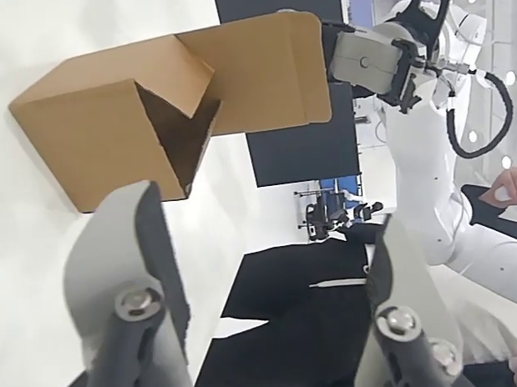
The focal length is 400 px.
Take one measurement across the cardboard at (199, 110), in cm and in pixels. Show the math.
Actual size ≈ 19.1 cm
Edges: (35, 148), (326, 82)
Size in the image = √((326 - 35)² + (148 - 82)²) = 298 px
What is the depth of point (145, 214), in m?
0.101
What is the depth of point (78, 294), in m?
0.089
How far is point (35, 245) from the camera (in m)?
0.234
